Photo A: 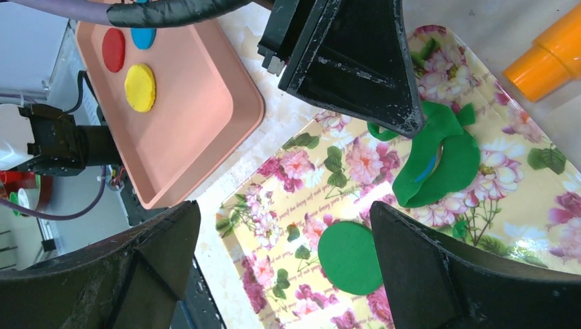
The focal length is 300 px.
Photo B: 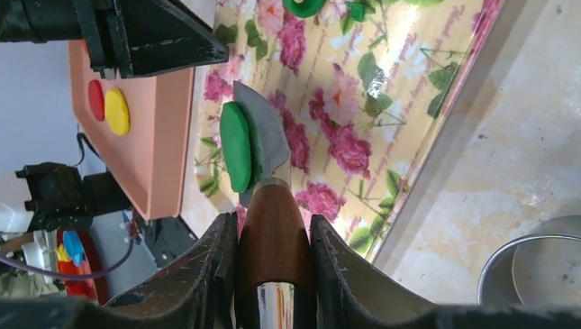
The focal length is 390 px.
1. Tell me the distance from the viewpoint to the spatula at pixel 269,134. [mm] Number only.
233
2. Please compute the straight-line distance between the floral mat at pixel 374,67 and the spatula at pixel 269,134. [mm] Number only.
72
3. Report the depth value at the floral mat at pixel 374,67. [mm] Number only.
227
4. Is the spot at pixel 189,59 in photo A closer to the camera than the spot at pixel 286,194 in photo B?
no
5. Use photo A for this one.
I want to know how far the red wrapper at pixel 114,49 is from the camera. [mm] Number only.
433
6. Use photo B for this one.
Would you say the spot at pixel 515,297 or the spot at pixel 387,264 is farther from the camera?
spot at pixel 387,264
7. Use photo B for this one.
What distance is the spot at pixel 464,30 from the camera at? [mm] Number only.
186
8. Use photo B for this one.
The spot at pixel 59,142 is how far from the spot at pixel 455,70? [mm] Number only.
829
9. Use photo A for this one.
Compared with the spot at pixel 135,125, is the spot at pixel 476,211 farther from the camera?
no
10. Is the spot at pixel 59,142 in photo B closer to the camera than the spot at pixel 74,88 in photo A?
no
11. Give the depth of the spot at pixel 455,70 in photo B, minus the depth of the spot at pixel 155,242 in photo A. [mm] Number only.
93
